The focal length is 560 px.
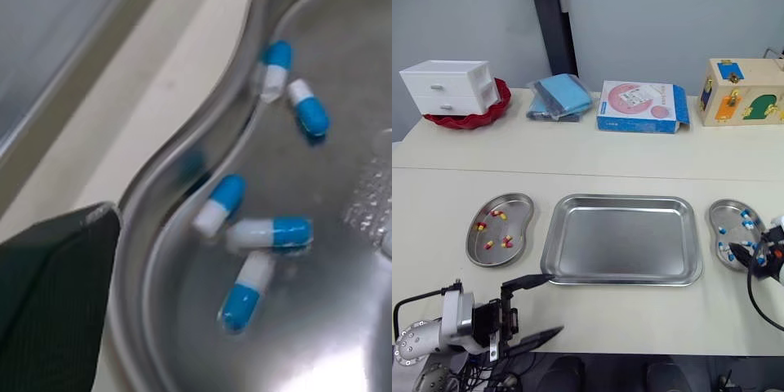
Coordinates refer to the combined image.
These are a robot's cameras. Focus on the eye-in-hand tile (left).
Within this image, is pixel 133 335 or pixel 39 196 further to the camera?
pixel 39 196

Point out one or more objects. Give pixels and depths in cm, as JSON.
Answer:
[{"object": "blue-white capsules", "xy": [271, 233], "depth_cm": 15.3}]

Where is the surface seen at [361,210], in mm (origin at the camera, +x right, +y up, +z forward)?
(48, -4, 157)

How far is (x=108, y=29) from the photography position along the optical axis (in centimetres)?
19.2

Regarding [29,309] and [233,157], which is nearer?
[29,309]

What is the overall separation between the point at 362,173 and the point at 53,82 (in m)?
0.092

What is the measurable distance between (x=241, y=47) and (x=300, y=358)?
0.285 ft

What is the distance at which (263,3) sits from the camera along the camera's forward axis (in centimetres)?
16.5

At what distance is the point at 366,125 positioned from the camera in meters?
0.169

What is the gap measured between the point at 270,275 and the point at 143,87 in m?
0.074

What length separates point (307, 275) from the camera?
15.0 centimetres

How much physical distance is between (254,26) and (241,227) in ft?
0.193

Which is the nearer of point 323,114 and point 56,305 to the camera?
point 56,305

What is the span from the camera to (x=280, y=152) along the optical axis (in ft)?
0.542

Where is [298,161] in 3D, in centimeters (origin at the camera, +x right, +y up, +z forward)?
(3.1, 1.0, 16.4)

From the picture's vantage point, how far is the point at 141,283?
14.4 centimetres

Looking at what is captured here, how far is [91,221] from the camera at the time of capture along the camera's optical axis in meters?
0.093

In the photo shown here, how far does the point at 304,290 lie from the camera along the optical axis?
14.8cm
